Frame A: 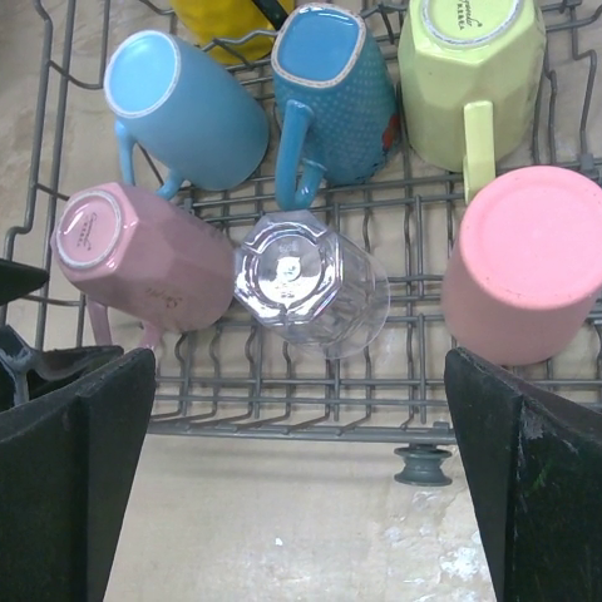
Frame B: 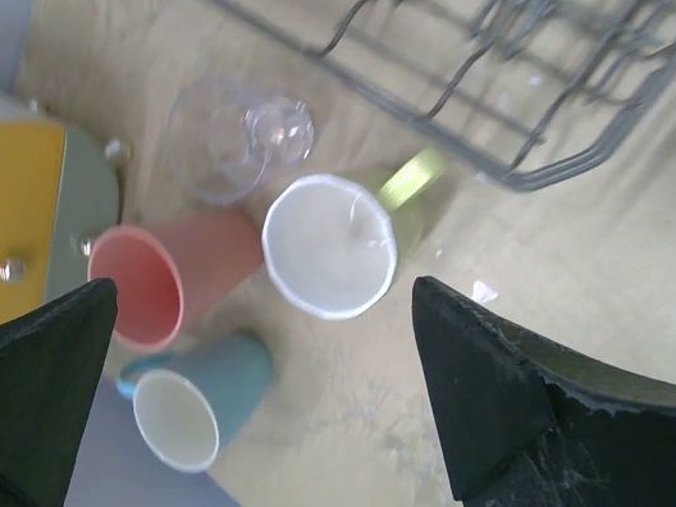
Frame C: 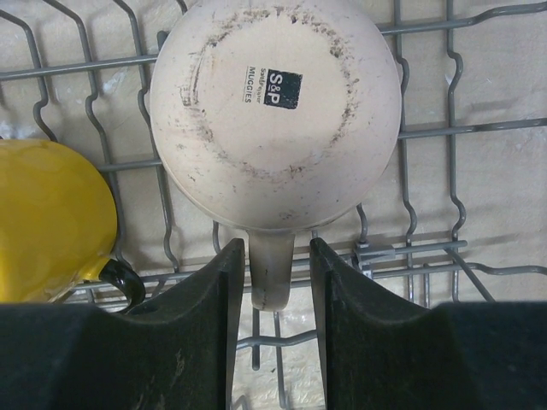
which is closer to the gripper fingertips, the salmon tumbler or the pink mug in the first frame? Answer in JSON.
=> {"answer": "salmon tumbler"}
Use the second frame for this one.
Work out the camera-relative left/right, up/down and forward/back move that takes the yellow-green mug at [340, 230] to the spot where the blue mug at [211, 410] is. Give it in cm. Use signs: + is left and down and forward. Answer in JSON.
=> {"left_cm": 9.4, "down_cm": 13.1, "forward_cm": -0.4}
